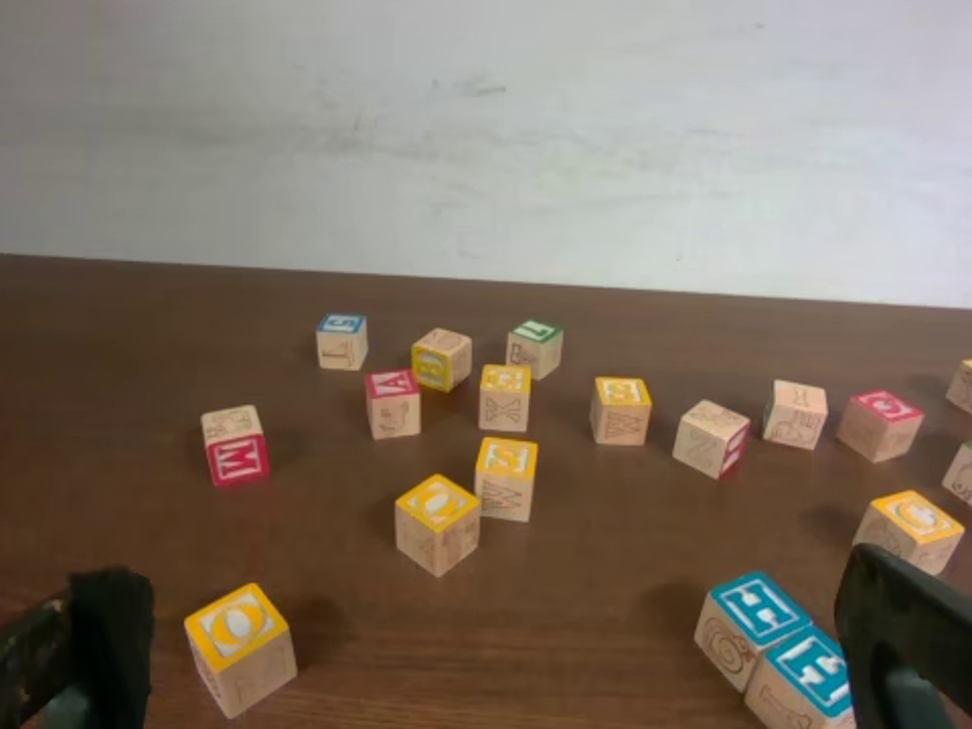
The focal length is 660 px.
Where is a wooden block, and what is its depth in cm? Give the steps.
Pixel: (436, 515)
Opposite edges: (402, 496), (473, 549)
Apparent size = √((473 - 402)² + (549 - 496)²) = 89 px
Actual size ≈ 4.5 cm
Depth = focal length · actual size / apparent size = 660 · 4.5 / 89 = 33.4 cm
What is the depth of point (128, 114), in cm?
58.0
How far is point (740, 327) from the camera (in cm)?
56.0
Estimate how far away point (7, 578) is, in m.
0.31
